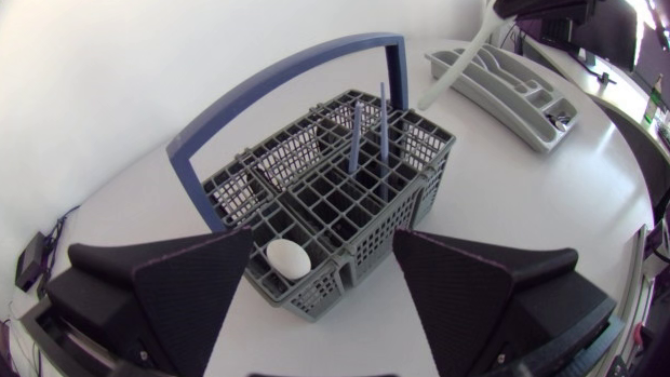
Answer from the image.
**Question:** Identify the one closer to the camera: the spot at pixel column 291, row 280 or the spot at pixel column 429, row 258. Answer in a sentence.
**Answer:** It looks like the spot at pixel column 429, row 258 is nearer.

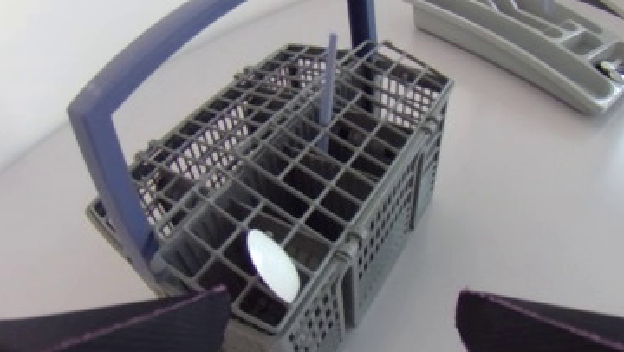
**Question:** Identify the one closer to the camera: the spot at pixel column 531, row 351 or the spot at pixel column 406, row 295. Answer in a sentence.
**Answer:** It looks like the spot at pixel column 531, row 351 is nearer.

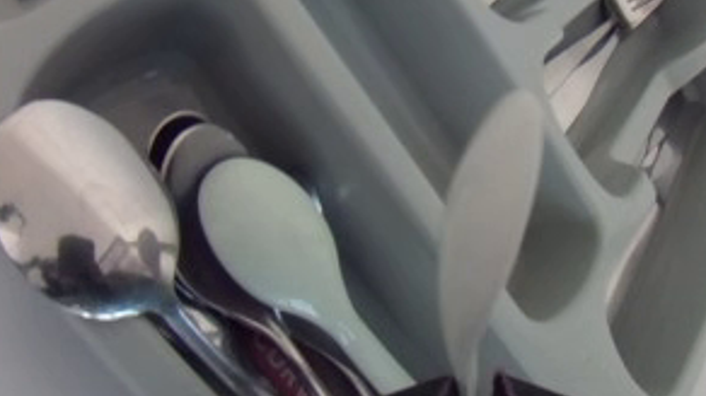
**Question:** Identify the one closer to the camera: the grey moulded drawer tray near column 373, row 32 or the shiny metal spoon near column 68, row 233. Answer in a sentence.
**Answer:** It looks like the shiny metal spoon is nearer.

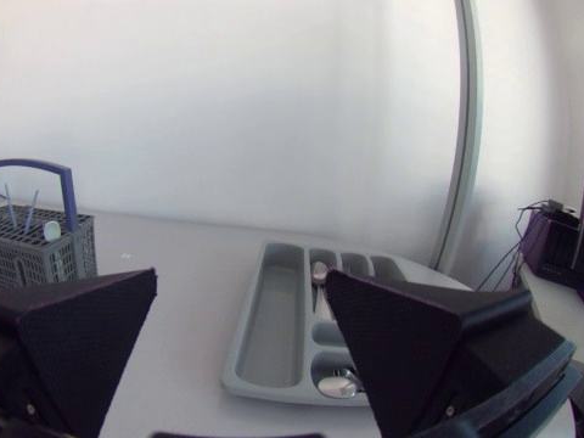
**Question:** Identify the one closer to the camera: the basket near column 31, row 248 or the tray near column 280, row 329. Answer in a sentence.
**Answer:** It looks like the basket is nearer.

